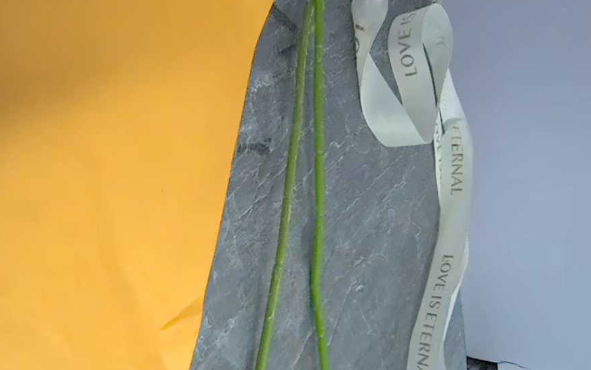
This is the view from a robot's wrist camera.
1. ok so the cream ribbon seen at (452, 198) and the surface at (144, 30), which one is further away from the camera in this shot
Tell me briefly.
It's the cream ribbon seen at (452, 198).
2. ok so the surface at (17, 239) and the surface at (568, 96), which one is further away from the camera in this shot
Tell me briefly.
It's the surface at (568, 96).
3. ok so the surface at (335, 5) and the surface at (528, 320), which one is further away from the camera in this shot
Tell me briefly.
It's the surface at (528, 320).
